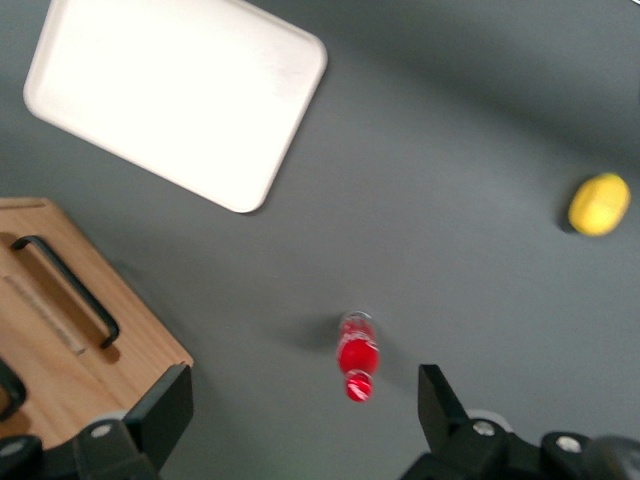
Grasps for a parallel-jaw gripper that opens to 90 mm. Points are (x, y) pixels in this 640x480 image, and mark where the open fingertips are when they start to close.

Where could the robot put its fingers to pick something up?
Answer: [[335, 378], [379, 375]]

